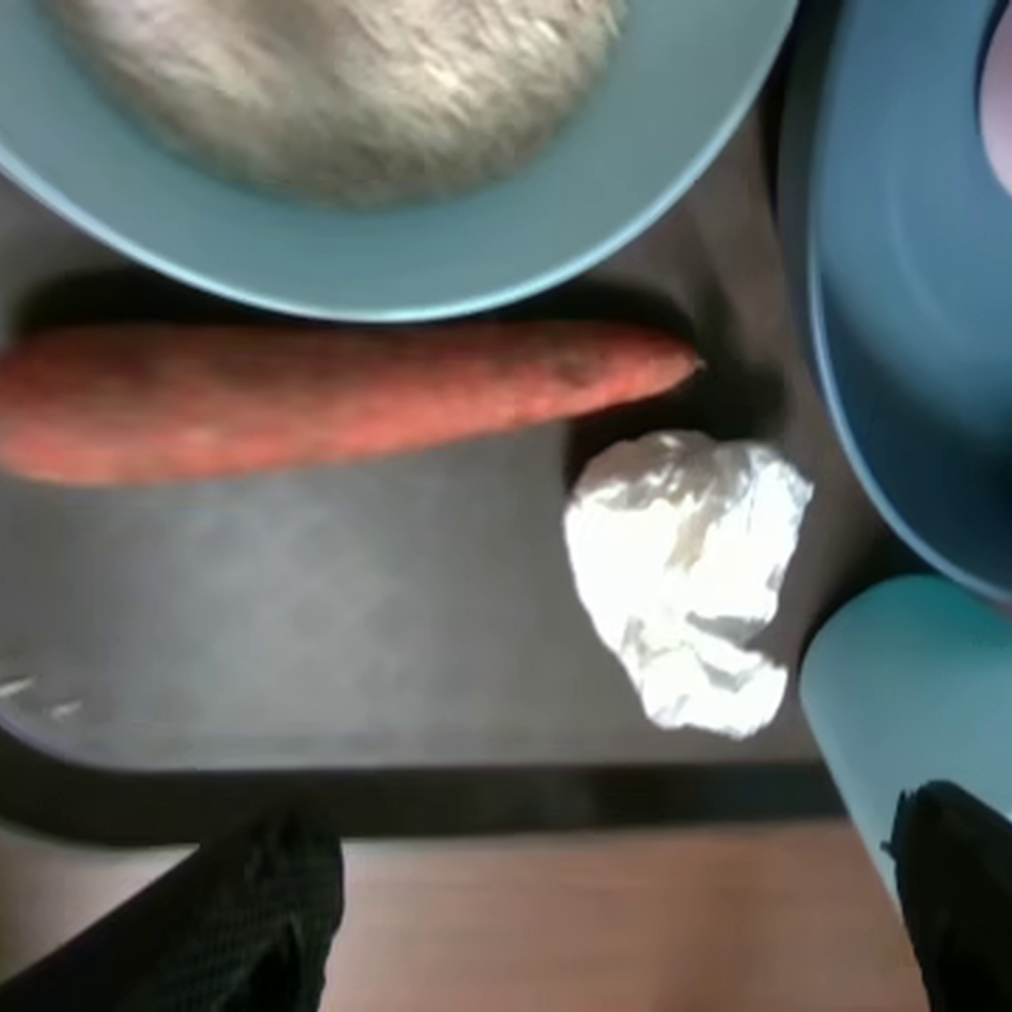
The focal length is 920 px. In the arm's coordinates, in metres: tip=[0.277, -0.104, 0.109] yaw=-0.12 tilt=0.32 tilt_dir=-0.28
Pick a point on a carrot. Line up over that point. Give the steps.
Carrot: pixel (139, 403)
Going straight down, the gripper lands at: (453, 447)
Gap right in the image ~ -0.051 m
Gap up in the image ~ 0.017 m
Image right, in the arm's axes = (cos(yaw), sin(yaw)) = (cos(-0.12), sin(-0.12)) = (0.993, -0.120)
Image up, in the arm's axes = (-sin(yaw), cos(yaw)) = (0.120, 0.993)
Move = gap right * image right + gap up * image up = -0.051 * (0.993, -0.120) + 0.017 * (0.120, 0.993) = (-0.049, 0.023) m
Goal = tip + move = (0.277, -0.104) + (-0.049, 0.023) = (0.228, -0.081) m
Distance to move = sqrt((-0.049)**2 + 0.023**2) = 0.054 m
Lined up before moving (within 0.02 m)? 0.054 >= 0.02, so no
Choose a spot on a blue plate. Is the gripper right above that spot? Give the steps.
Blue plate: pixel (951, 290)
Going straight down, the gripper lands at: (453, 447)
Gap right in the image ~ 0.120 m
Gap up in the image ~ 0.017 m
Image right, in the arm's axes = (cos(yaw), sin(yaw)) = (cos(-0.12), sin(-0.12)) = (0.993, -0.120)
Image up, in the arm's axes = (-sin(yaw), cos(yaw)) = (0.120, 0.993)
Move = gap right * image right + gap up * image up = 0.120 * (0.993, -0.120) + 0.017 * (0.120, 0.993) = (0.121, 0.002) m
Goal = tip + move = (0.277, -0.104) + (0.121, 0.002) = (0.398, -0.102) m
Distance to move = sqrt(0.121**2 + 0.002**2) = 0.121 m
Lined up (within 0.02 m)? 0.121 >= 0.02, so no
